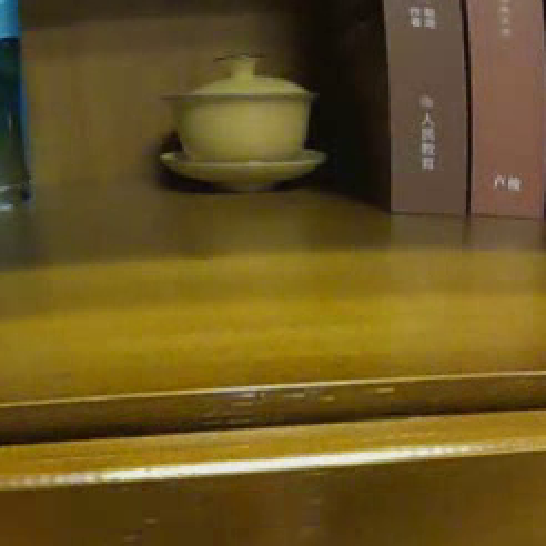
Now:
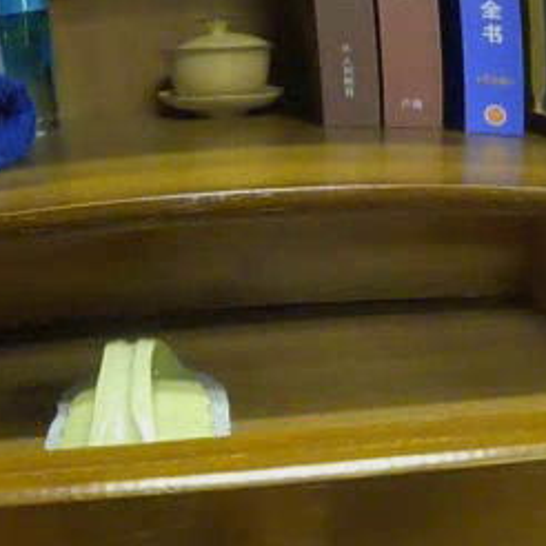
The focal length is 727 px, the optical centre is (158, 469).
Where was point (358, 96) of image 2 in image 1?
[438, 169]
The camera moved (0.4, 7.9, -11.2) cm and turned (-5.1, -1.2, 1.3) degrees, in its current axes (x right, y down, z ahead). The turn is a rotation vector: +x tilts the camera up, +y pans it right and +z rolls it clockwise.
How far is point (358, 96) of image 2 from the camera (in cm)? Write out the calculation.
Match in image 1: (438, 169)
Lens distortion: too large to triangulate
Estimated depth ≈ 36.7 cm
